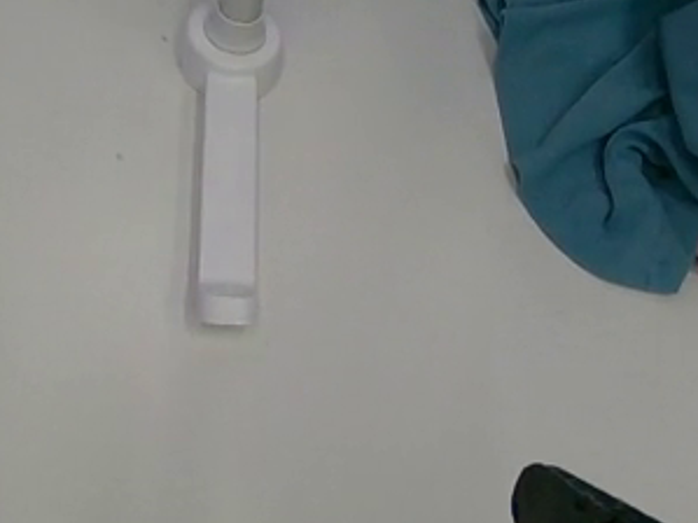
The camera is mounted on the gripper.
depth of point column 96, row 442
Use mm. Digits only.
421
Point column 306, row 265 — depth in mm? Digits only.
498
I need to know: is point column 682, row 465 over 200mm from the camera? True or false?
True.
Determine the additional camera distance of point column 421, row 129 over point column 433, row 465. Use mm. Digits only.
113
